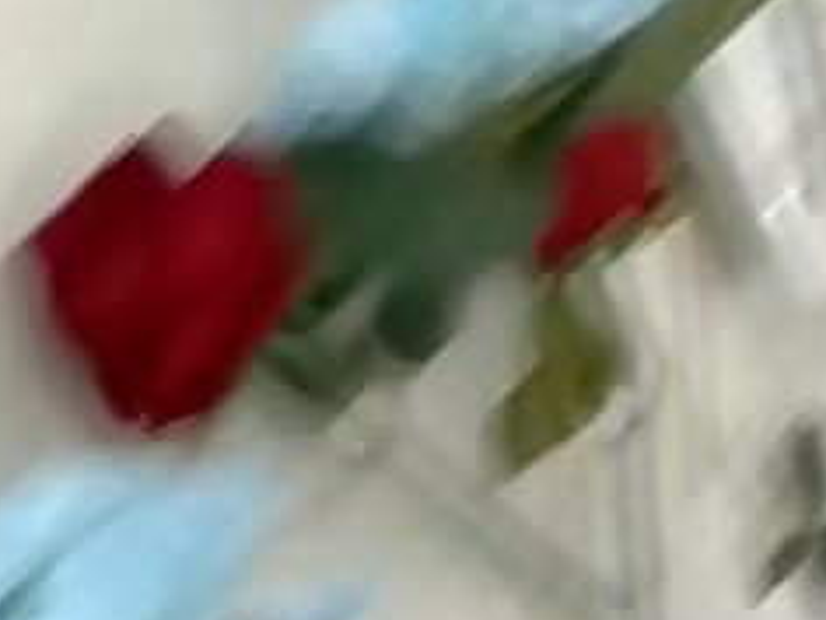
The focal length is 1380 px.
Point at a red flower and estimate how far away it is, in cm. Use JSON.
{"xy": [166, 295], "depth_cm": 38.3}
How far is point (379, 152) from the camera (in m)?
0.472
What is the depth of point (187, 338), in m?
0.388
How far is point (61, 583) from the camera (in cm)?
28.5
